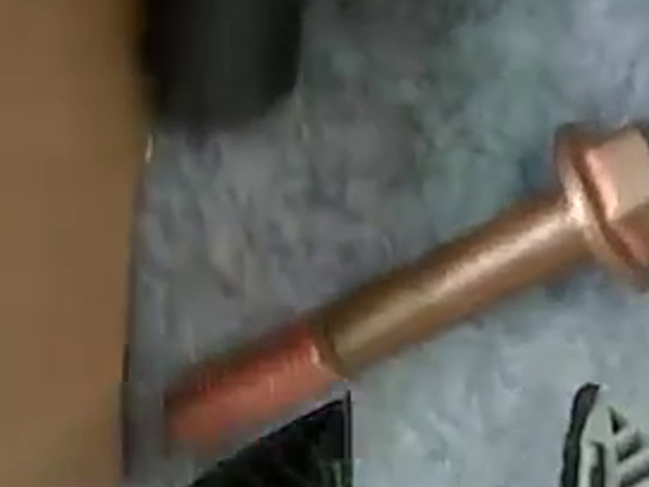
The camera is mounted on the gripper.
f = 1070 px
Query: Tell me the distance between the camera and pixel (141, 416). I need it in cm. Return JSON.
Result: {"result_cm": 15.6}
Query: Roughly how far is pixel (456, 17) from pixel (84, 373) in the actual scene in cm? Return JSON.
Result: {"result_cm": 6.3}
Query: how far is pixel (607, 137) from the loose bolt at (433, 280) in real life
I need it in cm. Return JSON.
Result: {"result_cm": 2.7}
